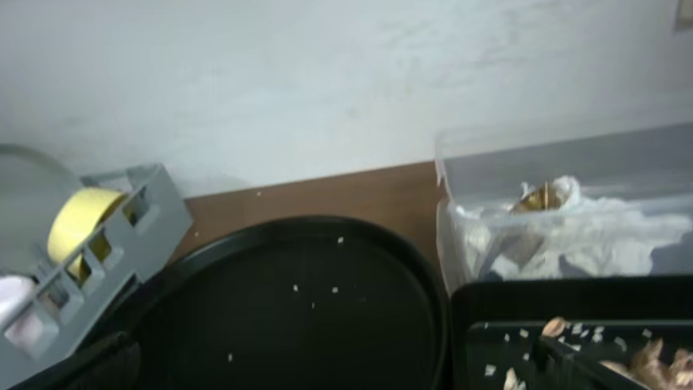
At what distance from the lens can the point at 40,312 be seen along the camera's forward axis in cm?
36.3

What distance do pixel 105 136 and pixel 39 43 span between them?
0.16 m

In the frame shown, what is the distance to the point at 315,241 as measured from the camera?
1.666 feet

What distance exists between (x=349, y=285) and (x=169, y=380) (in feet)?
0.64

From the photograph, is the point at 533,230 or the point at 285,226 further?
the point at 285,226

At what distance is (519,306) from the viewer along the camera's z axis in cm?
33.8

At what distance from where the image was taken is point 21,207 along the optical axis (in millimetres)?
526

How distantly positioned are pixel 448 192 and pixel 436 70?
26.4 centimetres

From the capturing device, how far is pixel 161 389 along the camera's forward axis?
1.181ft

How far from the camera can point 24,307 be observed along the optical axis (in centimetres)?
34.7

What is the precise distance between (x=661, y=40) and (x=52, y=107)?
0.89 metres

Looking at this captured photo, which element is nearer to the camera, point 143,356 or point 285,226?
point 143,356

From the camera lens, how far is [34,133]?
0.68 meters

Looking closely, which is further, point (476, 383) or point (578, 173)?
point (578, 173)

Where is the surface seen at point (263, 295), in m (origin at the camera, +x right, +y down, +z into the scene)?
(-0.091, 0.111, 0.442)

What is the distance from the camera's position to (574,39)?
0.53 metres

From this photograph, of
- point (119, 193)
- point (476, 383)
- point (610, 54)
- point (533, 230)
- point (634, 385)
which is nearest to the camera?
point (634, 385)

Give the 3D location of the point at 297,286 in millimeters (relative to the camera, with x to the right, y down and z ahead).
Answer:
(-54, 100, 442)

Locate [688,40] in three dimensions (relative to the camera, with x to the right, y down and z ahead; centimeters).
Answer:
(42.5, -19.1, 52.5)

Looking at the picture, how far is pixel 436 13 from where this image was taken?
0.53m

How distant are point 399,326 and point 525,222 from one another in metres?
0.14

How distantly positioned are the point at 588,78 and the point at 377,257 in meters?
0.38

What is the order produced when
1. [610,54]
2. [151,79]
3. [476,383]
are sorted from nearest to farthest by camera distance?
[476,383]
[610,54]
[151,79]
